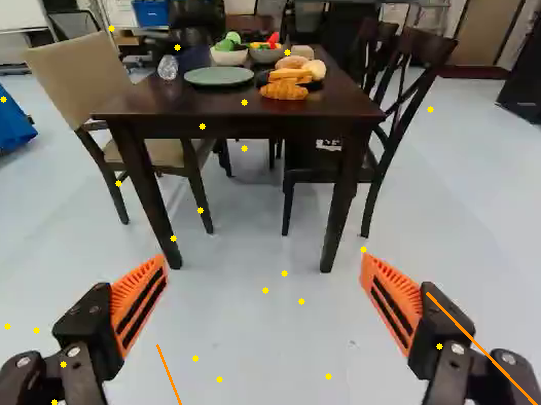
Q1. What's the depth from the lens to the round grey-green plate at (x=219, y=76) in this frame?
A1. 86.5 cm

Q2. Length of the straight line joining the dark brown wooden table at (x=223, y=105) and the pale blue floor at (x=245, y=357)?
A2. 81.2 cm

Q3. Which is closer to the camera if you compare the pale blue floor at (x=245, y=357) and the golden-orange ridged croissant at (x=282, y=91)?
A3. the golden-orange ridged croissant

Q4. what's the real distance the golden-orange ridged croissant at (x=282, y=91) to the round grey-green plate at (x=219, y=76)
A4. 29.7 cm

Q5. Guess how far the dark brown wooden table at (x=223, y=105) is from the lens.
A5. 67.7 cm

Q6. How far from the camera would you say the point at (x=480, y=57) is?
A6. 433.7 cm

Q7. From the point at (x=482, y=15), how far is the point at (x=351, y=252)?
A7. 527.3 cm

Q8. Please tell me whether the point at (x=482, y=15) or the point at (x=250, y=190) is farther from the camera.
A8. the point at (x=482, y=15)

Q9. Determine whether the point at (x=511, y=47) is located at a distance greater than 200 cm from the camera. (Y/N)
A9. Y

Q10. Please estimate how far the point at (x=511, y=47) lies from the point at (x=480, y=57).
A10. 44.8 cm

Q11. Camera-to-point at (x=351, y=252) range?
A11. 116.3 cm

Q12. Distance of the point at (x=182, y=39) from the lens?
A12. 292.8 cm

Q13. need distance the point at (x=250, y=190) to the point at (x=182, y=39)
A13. 255.1 cm

